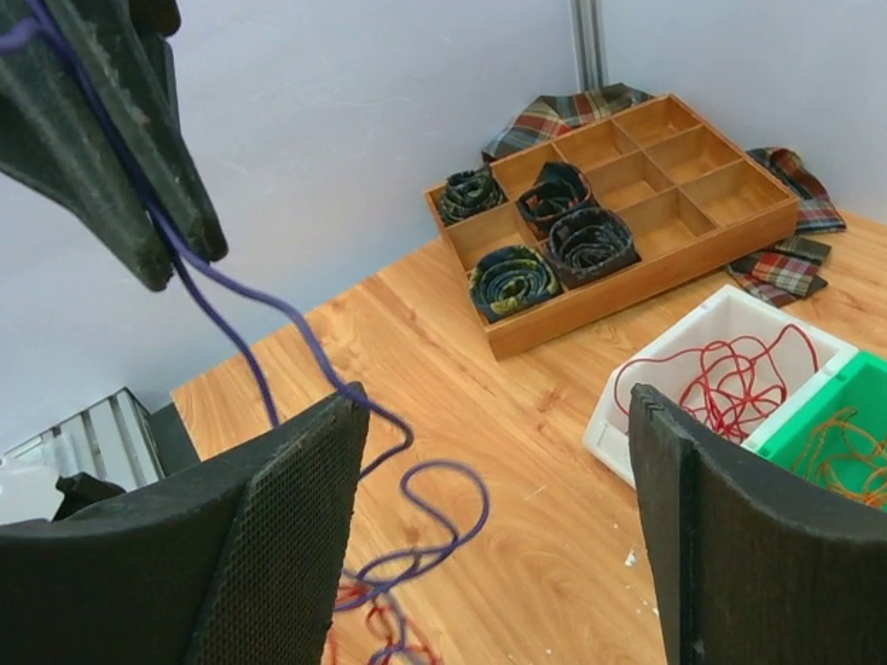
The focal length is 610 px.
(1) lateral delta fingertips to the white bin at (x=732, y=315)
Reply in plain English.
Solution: About 182mm to the right, I think.
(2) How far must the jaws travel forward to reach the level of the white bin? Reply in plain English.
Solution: Around 259mm forward.
